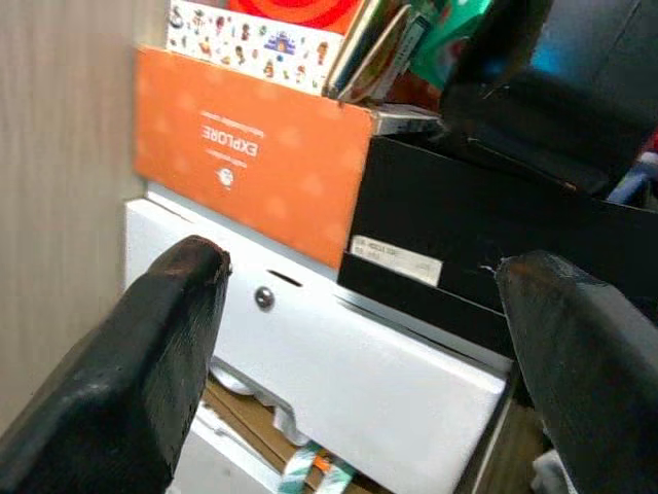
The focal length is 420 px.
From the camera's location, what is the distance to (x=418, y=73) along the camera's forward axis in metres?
0.415

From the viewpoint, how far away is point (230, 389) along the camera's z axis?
1.717 feet

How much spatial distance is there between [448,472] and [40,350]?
1.404ft

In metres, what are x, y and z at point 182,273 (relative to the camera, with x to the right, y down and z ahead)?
(-0.026, 0.005, 0.075)

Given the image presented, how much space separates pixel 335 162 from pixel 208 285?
0.278 meters

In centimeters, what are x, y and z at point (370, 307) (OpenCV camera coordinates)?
(3.7, 5.7, 37.5)

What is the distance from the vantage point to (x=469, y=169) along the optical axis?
278 millimetres

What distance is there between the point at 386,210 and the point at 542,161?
11.2 cm

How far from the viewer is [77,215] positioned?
421 mm

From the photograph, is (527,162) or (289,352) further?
(289,352)

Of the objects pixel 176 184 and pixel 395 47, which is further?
pixel 176 184

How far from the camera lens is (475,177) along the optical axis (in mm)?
278

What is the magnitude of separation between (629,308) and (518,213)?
0.217m

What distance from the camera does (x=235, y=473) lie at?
525 millimetres

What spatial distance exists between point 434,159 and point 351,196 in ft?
0.274

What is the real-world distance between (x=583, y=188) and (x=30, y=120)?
16.83 inches

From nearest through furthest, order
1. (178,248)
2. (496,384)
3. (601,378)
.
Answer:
1. (601,378)
2. (178,248)
3. (496,384)

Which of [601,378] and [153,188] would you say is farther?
[153,188]

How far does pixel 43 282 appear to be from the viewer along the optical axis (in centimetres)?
41.7

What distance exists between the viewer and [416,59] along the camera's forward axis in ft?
1.303

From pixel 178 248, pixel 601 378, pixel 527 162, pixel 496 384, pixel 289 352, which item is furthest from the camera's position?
pixel 289 352

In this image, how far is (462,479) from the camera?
14.34 inches

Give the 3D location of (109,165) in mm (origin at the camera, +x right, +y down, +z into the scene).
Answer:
(-227, -81, 429)
